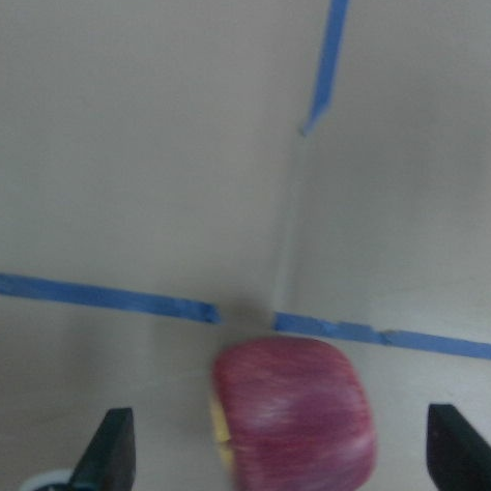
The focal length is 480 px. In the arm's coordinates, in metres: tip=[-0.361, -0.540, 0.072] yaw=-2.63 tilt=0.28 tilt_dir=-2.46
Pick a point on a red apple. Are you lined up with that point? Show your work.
Red apple: pixel (291, 395)
Going straight down, the gripper lands at: (221, 350)
Error right in the picture ≈ 0.023 m
Error up in the picture ≈ -0.013 m
Picture right, in the arm's axes = (cos(yaw), sin(yaw)) = (cos(-2.63), sin(-2.63)) = (-0.872, -0.490)
Picture up, in the arm's axes = (-sin(yaw), cos(yaw)) = (0.490, -0.872)
Move = error right × picture right + error up × picture up = 0.023 × (-0.872, -0.490) + (-0.013) × (0.490, -0.872) = (-0.026, 0.000) m
Target = tip + move = (-0.361, -0.540) + (-0.026, 0.000) = (-0.387, -0.540) m
Length of the move = √((-0.026)² + 0.000²) = 0.026 m
Lined up (within 0.02 m)? 0.026 ≥ 0.02, so no
